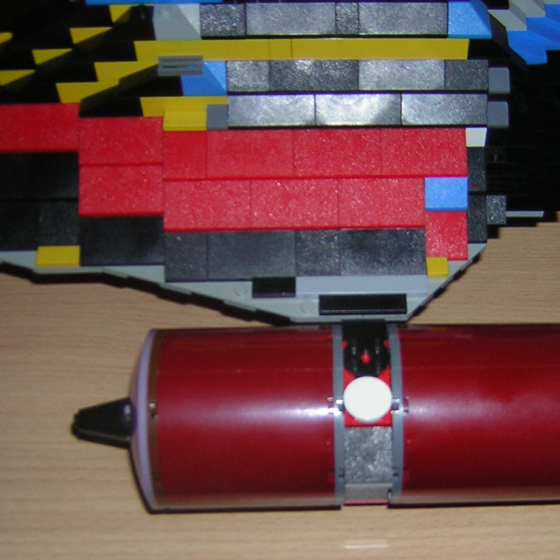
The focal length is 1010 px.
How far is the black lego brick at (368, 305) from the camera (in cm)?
36.7
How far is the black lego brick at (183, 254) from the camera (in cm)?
37.6
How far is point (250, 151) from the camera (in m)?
0.37
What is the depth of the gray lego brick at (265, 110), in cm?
37.3
